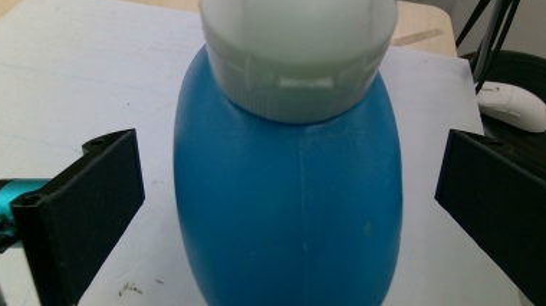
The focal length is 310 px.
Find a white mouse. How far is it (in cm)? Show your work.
Position in the image: (507, 102)
Edge pixels: (508, 122), (523, 88)
Span in the image = sqrt((523 - 508)^2 + (122 - 88)^2) = 37 px
Actual span ≈ 5.6 cm
Depth = focal length * actual span / span in the image = 310 * 5.6 / 37 = 46.9 cm
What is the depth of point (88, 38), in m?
0.328
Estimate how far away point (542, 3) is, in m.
1.474
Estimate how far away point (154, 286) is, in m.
0.196
